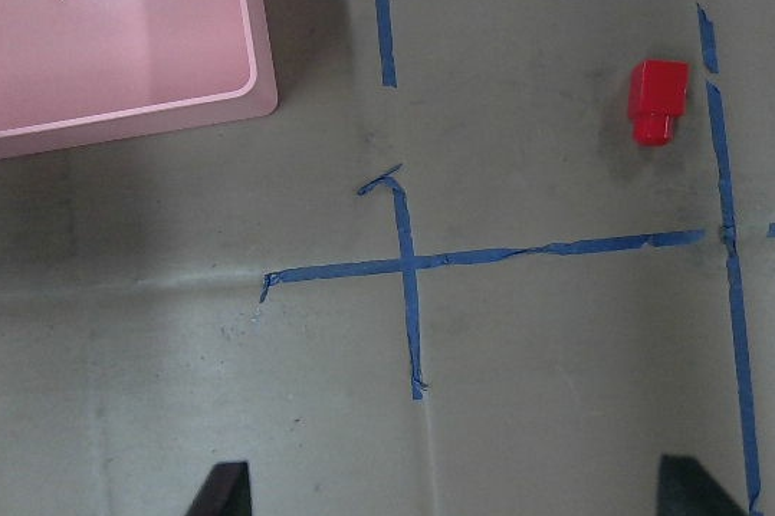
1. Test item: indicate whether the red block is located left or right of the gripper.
right
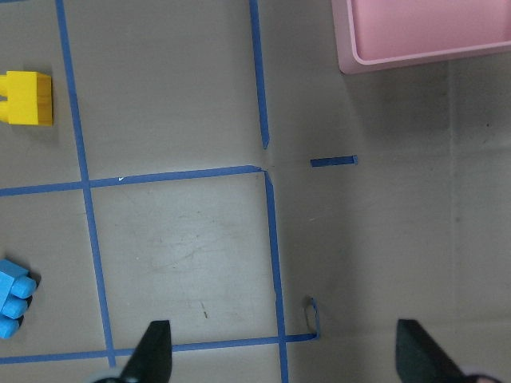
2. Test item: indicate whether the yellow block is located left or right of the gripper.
left
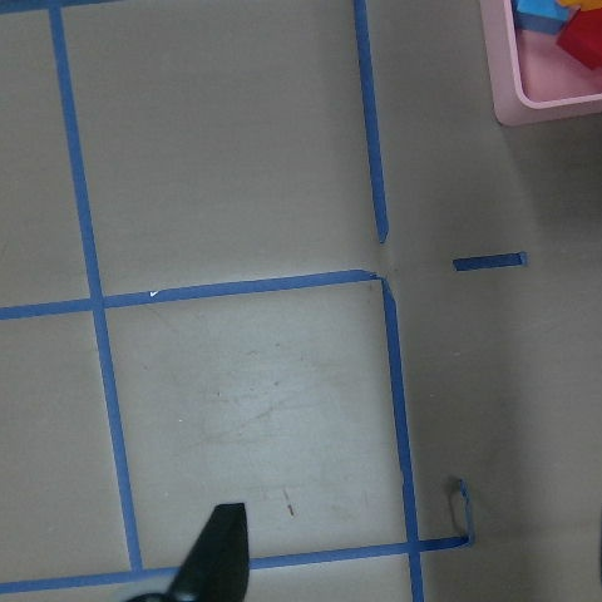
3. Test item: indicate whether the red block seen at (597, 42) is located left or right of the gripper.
right
